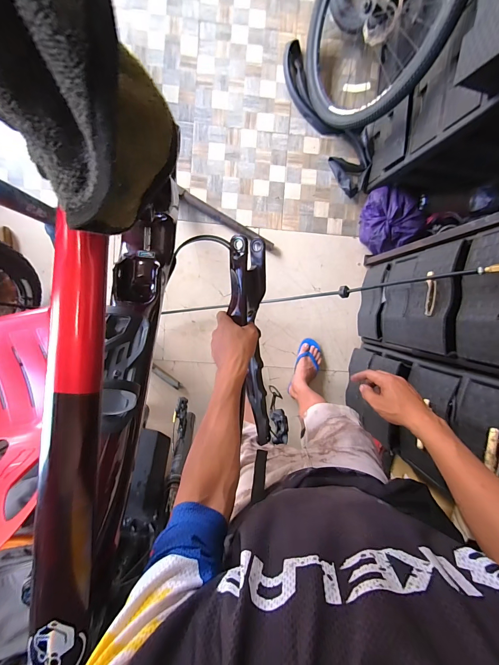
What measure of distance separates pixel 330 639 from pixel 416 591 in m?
0.073

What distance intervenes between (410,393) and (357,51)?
147.7cm

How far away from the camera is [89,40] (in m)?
0.074

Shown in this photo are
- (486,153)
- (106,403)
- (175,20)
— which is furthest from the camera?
(175,20)

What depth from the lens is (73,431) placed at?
0.281 meters

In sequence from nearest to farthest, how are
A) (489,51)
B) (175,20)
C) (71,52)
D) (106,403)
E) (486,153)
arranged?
(71,52)
(106,403)
(489,51)
(486,153)
(175,20)

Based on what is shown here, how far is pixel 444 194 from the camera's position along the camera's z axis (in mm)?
1191

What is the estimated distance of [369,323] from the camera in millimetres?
1255

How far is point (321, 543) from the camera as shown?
0.287m

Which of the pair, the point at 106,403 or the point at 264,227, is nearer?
the point at 106,403

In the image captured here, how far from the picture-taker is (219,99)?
1263 mm

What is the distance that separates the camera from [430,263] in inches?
34.68

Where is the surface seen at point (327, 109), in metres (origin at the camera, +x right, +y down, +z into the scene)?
(0.308, -0.880, 1.205)

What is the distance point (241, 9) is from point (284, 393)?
1586 millimetres

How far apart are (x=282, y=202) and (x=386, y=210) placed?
0.419 m

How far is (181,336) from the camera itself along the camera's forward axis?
4.353 feet

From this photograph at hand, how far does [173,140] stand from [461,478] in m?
0.529

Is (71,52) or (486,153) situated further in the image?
(486,153)

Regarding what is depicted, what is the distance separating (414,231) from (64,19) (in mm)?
1388

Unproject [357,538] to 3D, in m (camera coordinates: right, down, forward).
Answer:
(0.101, 0.193, 0.286)

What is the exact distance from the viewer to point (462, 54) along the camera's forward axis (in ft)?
2.334

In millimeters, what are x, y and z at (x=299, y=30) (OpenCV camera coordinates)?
(208, -1240, 1255)
